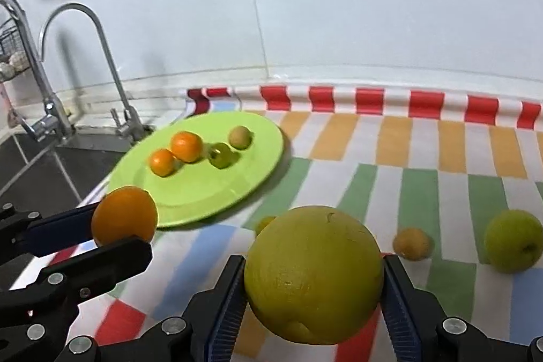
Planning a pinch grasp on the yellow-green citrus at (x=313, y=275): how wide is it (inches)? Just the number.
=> 1.8
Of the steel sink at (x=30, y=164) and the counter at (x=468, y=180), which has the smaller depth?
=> counter
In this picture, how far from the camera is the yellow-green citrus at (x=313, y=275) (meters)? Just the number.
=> 0.094
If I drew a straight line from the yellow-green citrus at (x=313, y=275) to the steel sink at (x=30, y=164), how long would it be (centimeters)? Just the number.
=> 75.5
